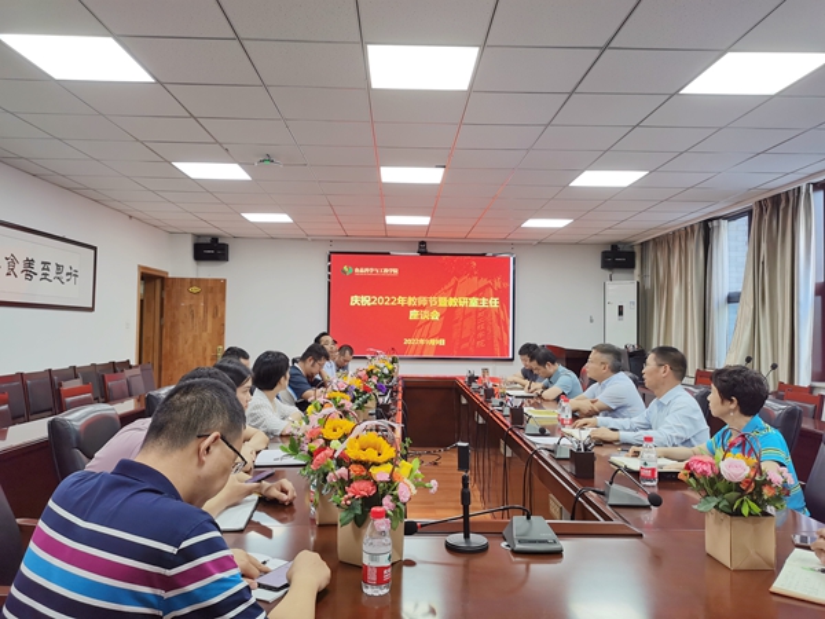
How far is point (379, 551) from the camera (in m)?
1.378
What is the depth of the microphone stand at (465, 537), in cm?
170.9
